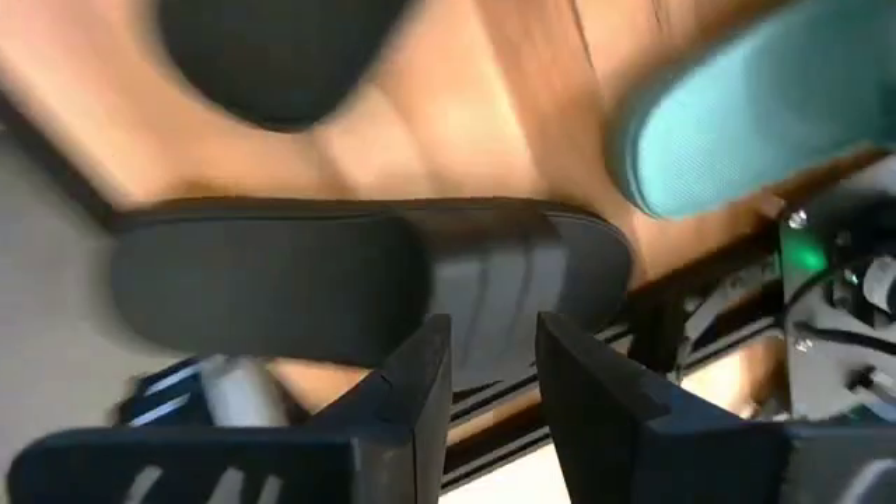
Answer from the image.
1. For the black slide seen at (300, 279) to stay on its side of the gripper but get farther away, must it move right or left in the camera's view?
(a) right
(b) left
(b) left
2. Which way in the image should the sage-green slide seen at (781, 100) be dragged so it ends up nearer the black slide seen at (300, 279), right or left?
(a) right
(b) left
(b) left
